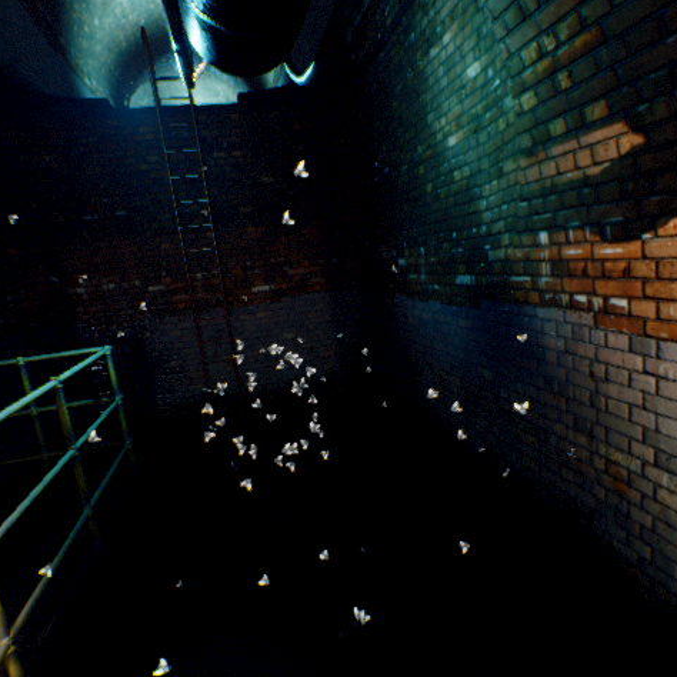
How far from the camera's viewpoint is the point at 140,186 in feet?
20.5

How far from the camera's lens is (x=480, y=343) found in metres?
3.78

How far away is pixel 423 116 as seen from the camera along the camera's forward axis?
168 inches

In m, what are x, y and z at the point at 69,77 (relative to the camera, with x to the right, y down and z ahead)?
(-5.57, -5.36, 9.73)

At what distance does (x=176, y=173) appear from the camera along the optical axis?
6.34 meters

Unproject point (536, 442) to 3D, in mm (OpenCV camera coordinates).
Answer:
(1399, 738, 3203)

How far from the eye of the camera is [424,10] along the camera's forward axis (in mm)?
3971

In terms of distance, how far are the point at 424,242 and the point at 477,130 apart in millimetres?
1309

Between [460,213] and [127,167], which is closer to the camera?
[460,213]

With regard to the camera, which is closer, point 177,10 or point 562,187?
point 177,10

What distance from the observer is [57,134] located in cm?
597

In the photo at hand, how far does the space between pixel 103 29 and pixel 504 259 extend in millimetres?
13148

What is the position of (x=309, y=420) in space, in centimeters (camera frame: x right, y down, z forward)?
(-45, 127, 697)

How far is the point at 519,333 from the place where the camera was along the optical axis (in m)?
3.23

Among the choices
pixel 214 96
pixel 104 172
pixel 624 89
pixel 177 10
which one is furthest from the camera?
pixel 214 96

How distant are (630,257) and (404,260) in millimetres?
3099

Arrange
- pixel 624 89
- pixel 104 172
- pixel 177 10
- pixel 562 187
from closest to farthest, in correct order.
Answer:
pixel 177 10
pixel 624 89
pixel 562 187
pixel 104 172

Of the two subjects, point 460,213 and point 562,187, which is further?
point 460,213

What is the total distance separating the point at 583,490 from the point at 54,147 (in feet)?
22.7

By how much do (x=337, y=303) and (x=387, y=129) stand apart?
2.62 meters

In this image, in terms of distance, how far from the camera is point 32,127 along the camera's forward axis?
5868 mm

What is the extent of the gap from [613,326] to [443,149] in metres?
2.28

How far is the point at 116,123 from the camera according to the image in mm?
6100
